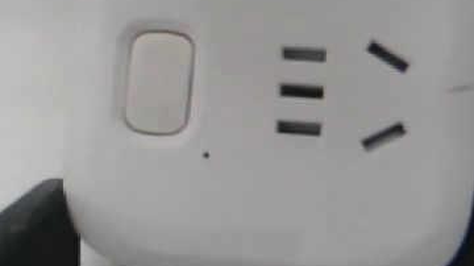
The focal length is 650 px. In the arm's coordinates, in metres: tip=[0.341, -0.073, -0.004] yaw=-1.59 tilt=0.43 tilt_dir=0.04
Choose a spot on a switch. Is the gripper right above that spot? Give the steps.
Switch: at (162, 54)
Spot straight below the gripper: (269, 250)
Offset right in the picture ≈ -0.019 m
Offset up in the picture ≈ 0.036 m
Picture right, in the arm's axes = (cos(yaw), sin(yaw)) = (cos(-1.59), sin(-1.59)) = (-0.019, -1.000)
Picture up, in the arm's axes = (-sin(yaw), cos(yaw)) = (1.000, -0.019)
Move = offset right × picture right + offset up × picture up = -0.019 × (-0.019, -1.000) + 0.036 × (1.000, -0.019) = (0.036, 0.018) m
New position = tip + move = (0.341, -0.073) + (0.036, 0.018) = (0.377, -0.055) m
Length of the move = √(0.036² + 0.018²) = 0.040 m
Lined up (within 0.02 m)? 0.040 ≥ 0.02, so no
